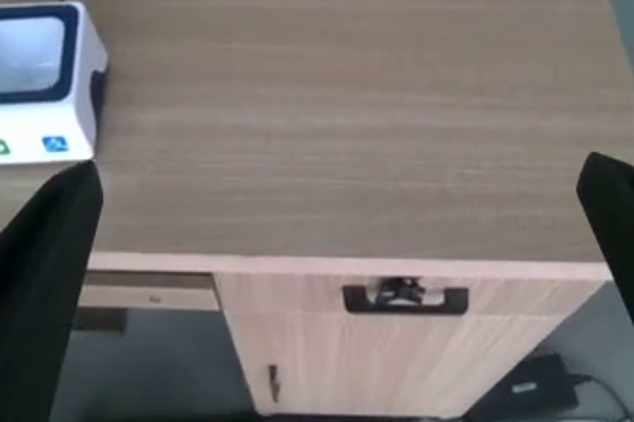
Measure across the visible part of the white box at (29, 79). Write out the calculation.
Actual span ≈ 12.3 cm
Endpoints: (29, 4), (29, 162)
Span in pixels = 162 − 4 = 158 px
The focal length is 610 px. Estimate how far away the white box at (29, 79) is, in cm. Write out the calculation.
Depth = focal length × actual span ÷ span in pixels = 610 × 12.3 ÷ 158 = 47.5 cm
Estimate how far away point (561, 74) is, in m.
0.529
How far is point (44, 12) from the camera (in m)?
0.475
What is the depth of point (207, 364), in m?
1.108
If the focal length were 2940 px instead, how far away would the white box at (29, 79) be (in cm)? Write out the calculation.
Depth = focal length × actual span ÷ span in pixels = 2940 × 12.3 ÷ 158 = 228.9 cm
